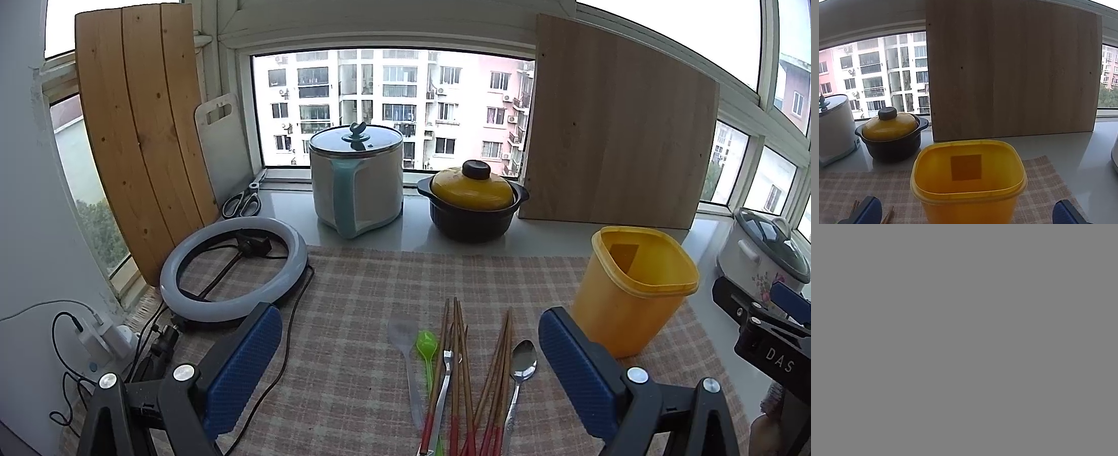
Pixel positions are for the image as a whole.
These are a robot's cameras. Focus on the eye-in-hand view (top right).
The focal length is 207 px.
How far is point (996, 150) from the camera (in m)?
0.32
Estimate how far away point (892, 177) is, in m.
0.45
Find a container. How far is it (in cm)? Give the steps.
Location: (969, 196)
Opposite edges: (917, 198), (1025, 189)
Size in pixels = √((1025 − 917)² + (198 − 189)²) = 108 px
Physical size ≈ 12.5 cm
Distance from the camera = focal length × physical size ÷ size in pixels = 207 × 12.5 ÷ 108 = 24.0 cm
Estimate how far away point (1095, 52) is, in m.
0.53
